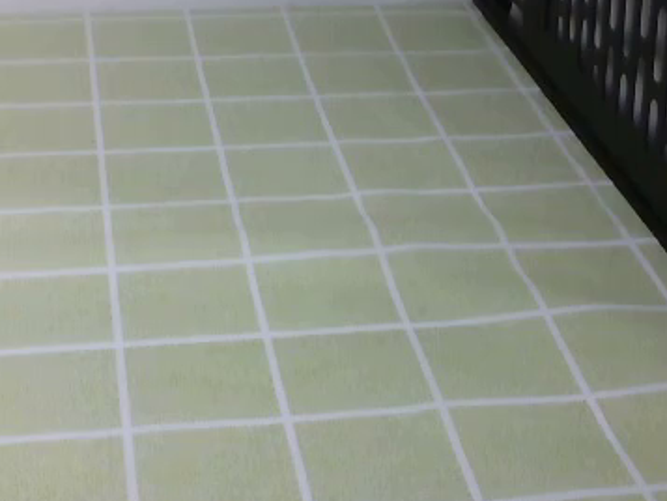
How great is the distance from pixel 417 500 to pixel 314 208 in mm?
155

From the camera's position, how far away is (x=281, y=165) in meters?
0.474

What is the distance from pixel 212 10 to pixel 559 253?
0.251 meters

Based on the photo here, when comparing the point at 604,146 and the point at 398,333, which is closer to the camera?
the point at 398,333

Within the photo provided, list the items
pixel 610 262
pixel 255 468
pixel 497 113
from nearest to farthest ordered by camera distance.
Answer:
pixel 255 468 → pixel 610 262 → pixel 497 113

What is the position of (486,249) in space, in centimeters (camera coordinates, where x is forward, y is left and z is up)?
(43.4, -5.8, 0.0)

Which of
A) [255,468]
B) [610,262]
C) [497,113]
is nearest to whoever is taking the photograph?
[255,468]

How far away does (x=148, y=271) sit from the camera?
40.9 centimetres

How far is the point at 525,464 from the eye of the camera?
1.121ft

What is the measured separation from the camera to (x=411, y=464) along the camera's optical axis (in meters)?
0.339

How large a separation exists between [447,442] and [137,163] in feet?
0.635

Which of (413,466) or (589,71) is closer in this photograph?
(413,466)

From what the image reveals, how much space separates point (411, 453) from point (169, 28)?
30.7 cm

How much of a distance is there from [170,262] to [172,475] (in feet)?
0.353

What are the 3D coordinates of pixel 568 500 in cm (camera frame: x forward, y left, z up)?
(33.1, -6.8, -7.2)

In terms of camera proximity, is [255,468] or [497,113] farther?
[497,113]

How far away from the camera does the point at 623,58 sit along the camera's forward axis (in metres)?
0.470

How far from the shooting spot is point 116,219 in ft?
1.429

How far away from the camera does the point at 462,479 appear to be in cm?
33.5

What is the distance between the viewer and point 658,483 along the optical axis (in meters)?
0.339

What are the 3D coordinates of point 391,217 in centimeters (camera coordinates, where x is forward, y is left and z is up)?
(44.8, -2.3, 1.3)

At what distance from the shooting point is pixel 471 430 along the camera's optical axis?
0.352 m

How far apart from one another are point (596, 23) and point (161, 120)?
188 mm
